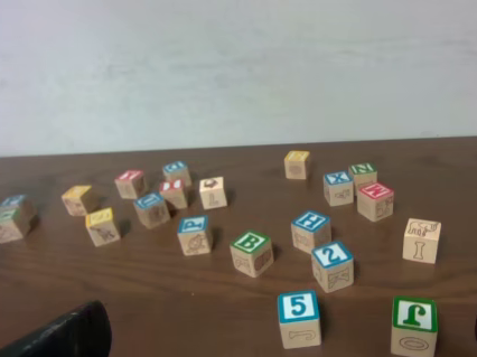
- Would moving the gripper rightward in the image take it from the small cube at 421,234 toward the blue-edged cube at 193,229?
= no
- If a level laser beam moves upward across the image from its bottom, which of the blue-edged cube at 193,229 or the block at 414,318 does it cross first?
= the block
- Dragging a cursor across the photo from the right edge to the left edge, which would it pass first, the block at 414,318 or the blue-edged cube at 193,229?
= the block
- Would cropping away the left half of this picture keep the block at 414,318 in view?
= yes
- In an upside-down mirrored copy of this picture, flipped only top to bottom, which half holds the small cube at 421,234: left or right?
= right
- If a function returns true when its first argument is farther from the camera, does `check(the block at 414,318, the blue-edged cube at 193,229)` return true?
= no
